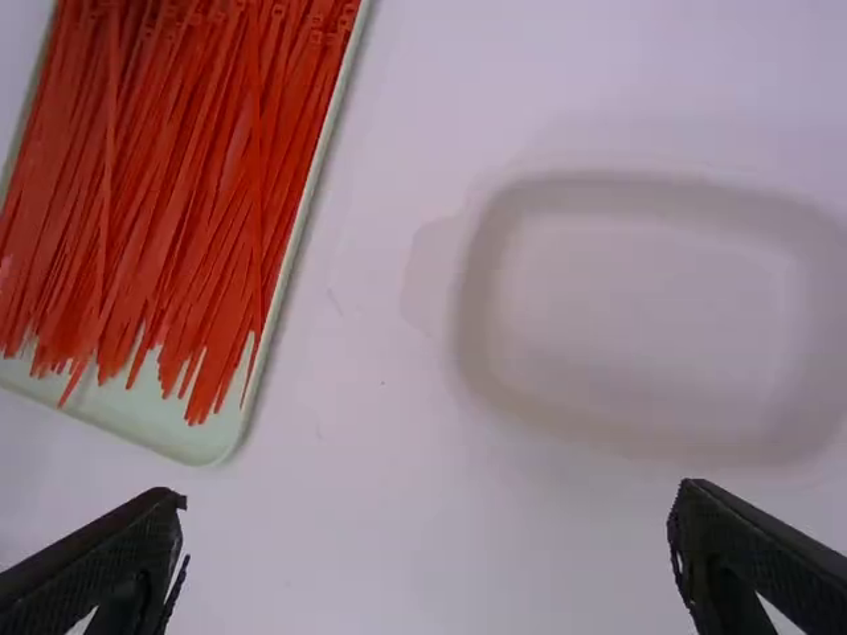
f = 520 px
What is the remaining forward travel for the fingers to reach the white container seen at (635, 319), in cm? 18.1
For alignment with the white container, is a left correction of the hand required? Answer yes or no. No.
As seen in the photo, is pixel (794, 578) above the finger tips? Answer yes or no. No.
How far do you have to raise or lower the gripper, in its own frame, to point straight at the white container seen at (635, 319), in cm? down 4.6
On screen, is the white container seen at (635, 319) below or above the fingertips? Above.
